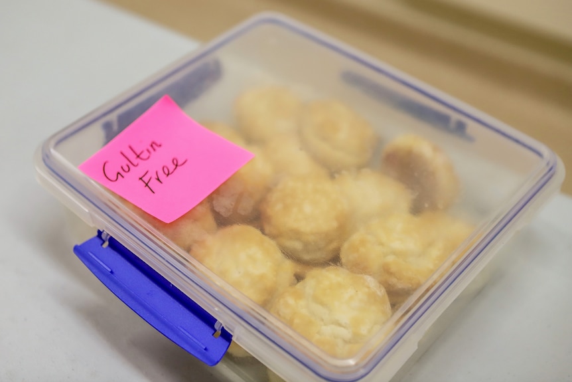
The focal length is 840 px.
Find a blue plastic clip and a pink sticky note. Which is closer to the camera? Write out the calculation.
Blue plastic clip: at (154, 299), depth ≈ 46.9 cm
Pink sticky note: at (165, 162), depth ≈ 52.7 cm
Comparison: 46.9 < 52.7
Answer: blue plastic clip
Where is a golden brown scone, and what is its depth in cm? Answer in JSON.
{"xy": [401, 250], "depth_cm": 48.7}
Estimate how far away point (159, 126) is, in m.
0.548
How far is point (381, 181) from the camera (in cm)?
52.8
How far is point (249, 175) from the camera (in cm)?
52.7
